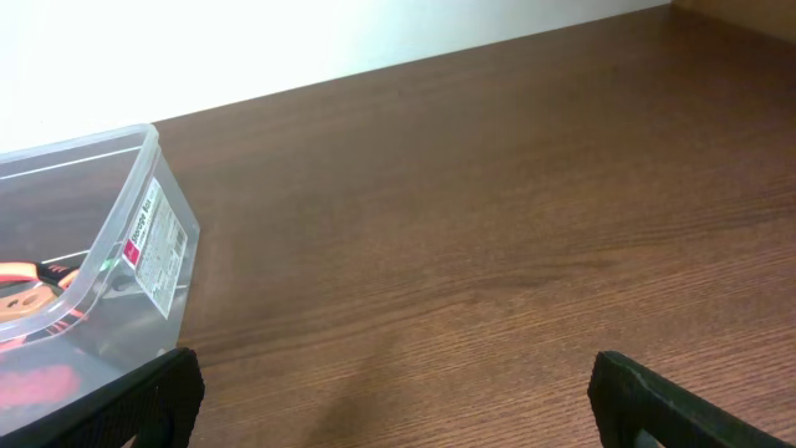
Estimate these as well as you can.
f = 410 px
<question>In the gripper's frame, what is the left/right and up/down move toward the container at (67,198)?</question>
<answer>left 28.4 centimeters, down 5.3 centimeters</answer>
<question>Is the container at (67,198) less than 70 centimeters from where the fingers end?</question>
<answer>yep</answer>
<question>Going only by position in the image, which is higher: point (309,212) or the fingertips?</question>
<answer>point (309,212)</answer>
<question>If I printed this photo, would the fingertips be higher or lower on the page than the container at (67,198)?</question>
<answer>lower</answer>
